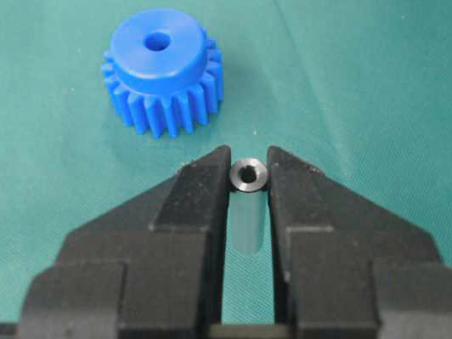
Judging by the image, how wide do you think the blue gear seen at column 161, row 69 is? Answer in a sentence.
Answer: To grasp the blue gear seen at column 161, row 69, the gripper must open about 6.3cm.
